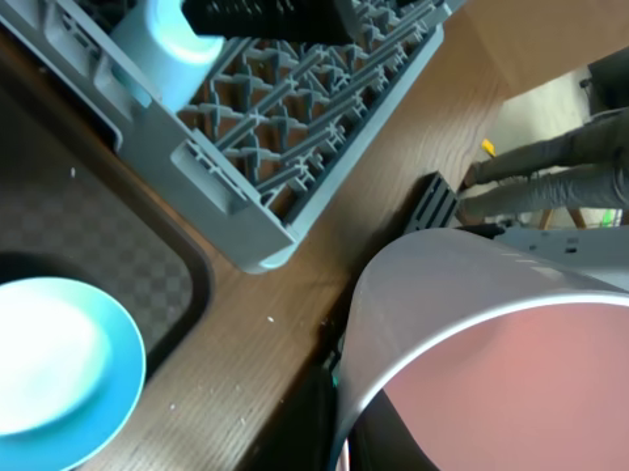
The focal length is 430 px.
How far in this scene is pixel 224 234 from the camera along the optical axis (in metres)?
0.373

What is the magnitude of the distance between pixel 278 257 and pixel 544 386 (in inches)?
12.05

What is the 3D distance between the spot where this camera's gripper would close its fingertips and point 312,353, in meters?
0.361

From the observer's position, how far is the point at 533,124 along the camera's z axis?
2.891 m

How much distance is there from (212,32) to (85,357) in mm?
253

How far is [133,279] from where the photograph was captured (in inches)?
13.79

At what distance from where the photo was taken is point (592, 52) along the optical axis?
704 millimetres

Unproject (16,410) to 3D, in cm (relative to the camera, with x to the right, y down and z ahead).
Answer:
(-20.0, 11.7, 29.1)

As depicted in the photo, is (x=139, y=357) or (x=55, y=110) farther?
(x=55, y=110)

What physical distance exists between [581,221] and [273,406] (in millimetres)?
2325

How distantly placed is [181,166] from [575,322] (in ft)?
0.965

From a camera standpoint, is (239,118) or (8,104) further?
(239,118)

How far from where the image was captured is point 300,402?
0.247 ft

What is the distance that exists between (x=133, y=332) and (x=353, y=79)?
0.378 meters

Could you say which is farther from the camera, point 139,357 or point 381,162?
point 381,162

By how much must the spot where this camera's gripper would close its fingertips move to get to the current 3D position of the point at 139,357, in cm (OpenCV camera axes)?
(-12.4, 5.1, 20.4)

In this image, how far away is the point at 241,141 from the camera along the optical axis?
420 mm

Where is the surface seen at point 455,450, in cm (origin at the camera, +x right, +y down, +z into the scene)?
(3.8, 5.8, 11.3)

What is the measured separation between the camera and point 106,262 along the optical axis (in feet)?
1.117

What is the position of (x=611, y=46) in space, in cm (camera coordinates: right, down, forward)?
(49.7, -31.7, 68.5)

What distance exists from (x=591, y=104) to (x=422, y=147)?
3824 mm

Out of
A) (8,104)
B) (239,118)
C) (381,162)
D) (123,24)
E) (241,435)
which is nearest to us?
(123,24)

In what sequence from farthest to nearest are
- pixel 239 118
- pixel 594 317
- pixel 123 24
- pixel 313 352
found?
pixel 313 352 → pixel 239 118 → pixel 123 24 → pixel 594 317

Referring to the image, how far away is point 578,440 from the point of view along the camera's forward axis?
100 mm

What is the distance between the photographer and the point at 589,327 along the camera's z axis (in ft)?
0.299

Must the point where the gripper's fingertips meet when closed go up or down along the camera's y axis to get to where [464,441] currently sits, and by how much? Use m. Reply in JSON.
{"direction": "down", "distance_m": 0.022}

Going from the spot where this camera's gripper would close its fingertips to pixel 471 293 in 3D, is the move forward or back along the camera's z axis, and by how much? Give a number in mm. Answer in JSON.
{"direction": "back", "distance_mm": 28}
